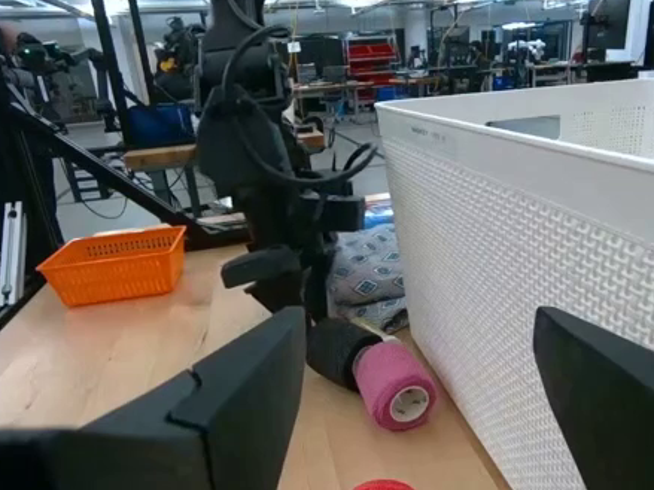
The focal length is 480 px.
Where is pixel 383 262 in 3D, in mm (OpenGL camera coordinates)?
(62, -19, -520)

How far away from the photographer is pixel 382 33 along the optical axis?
464.5 centimetres

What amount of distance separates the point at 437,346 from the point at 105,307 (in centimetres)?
42.9

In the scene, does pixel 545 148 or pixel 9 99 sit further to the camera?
pixel 9 99

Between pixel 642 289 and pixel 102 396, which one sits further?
pixel 102 396

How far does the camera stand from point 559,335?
90mm

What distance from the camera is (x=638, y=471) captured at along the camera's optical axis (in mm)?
67

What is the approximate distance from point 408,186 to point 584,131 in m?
0.22

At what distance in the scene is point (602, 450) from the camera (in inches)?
3.01

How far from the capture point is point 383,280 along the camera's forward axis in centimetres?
50.0

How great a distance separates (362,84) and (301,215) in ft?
14.27

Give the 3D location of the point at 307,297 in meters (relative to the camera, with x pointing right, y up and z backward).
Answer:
(-0.016, -0.048, -0.450)

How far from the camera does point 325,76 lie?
15.100ft

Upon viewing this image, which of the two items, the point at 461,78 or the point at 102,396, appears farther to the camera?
the point at 461,78

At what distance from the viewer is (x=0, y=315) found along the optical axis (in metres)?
0.63

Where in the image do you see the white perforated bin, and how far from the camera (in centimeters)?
(621,236), 13.9 centimeters

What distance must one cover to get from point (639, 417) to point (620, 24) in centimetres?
392.4

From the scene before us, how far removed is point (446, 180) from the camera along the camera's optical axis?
277 mm
